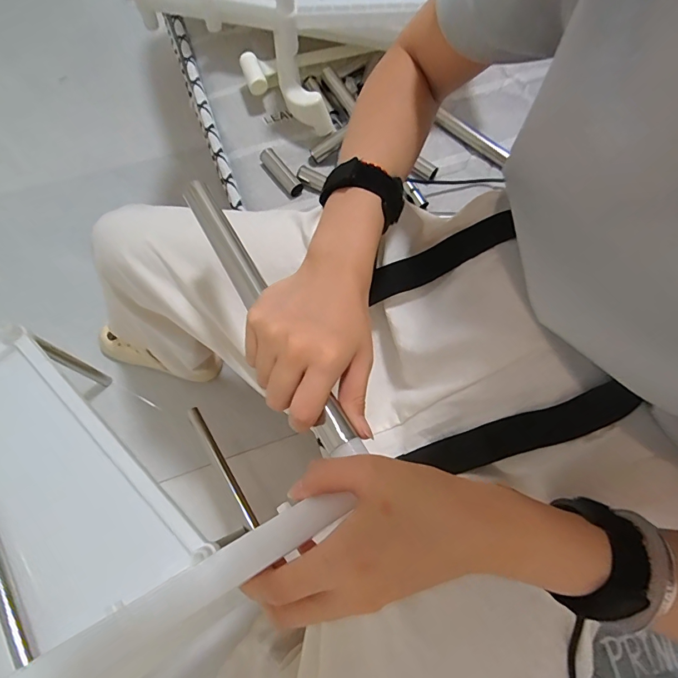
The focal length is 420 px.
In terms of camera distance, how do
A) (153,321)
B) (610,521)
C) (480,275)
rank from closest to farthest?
(610,521), (480,275), (153,321)

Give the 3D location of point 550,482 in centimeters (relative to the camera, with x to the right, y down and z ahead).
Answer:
(16.1, 10.9, 32.0)

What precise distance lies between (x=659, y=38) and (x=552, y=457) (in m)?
0.257

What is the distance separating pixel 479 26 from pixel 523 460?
11.89 inches

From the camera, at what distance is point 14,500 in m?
0.556

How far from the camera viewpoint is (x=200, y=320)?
1.485ft

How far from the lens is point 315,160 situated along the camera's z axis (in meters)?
0.598

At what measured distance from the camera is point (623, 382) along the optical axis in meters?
0.242

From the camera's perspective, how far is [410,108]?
323 millimetres

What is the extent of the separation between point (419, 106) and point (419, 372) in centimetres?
21.6

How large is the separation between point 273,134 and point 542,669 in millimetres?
664

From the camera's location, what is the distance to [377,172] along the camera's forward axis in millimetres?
310

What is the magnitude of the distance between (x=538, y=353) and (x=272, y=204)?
40.1 cm

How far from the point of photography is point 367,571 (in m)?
0.196

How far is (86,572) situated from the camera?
554 millimetres

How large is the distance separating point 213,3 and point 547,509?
70.0cm

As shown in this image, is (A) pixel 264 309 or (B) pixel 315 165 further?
(B) pixel 315 165

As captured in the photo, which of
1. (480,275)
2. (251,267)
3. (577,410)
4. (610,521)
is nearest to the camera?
(610,521)

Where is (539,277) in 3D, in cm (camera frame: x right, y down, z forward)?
(13.7, -4.2, 28.6)

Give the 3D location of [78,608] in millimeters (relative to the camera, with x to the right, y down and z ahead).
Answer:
(-329, 340, 531)

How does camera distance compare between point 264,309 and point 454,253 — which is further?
point 454,253

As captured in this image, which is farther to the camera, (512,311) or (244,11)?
(244,11)

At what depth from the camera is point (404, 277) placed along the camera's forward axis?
375 millimetres
